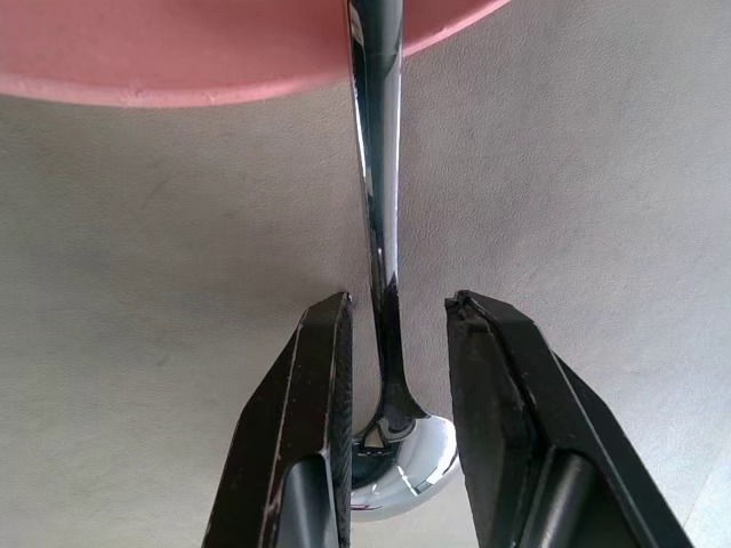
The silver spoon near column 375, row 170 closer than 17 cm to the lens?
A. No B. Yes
B

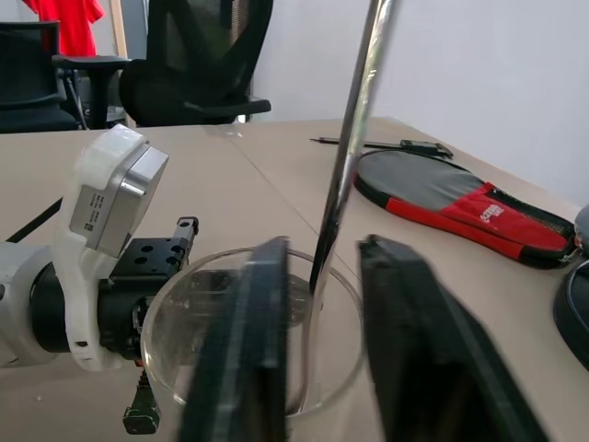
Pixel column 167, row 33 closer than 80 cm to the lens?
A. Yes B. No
B

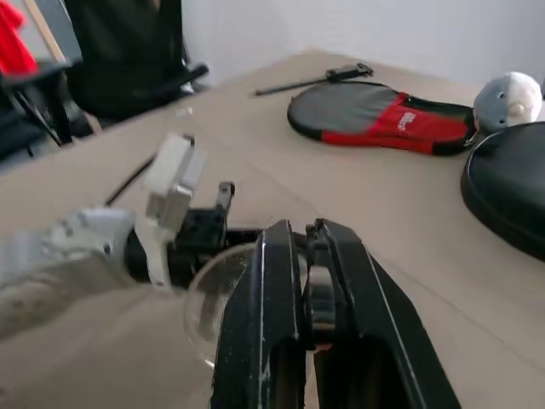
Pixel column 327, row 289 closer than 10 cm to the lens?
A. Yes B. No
A

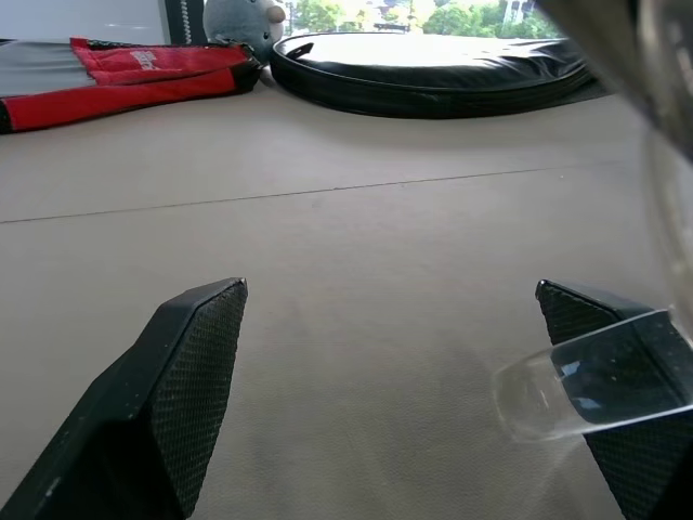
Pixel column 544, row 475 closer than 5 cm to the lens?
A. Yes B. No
B

